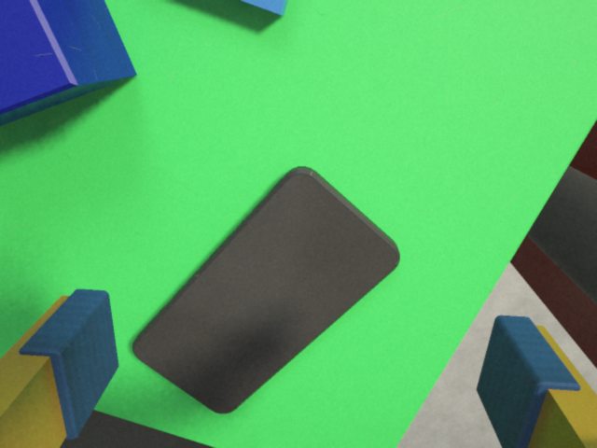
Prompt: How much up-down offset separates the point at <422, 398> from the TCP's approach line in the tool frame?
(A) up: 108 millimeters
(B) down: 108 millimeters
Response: (B)

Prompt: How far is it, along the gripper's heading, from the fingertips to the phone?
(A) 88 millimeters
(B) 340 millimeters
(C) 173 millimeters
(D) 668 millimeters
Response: (A)

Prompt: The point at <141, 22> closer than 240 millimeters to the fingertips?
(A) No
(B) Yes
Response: (B)

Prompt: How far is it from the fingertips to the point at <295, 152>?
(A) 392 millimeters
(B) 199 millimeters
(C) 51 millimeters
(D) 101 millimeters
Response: (D)

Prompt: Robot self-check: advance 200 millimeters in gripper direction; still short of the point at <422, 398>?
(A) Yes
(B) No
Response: (B)

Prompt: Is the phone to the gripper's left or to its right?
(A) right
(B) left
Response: (B)

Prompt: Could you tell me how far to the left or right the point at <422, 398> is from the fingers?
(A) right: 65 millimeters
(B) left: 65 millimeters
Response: (A)

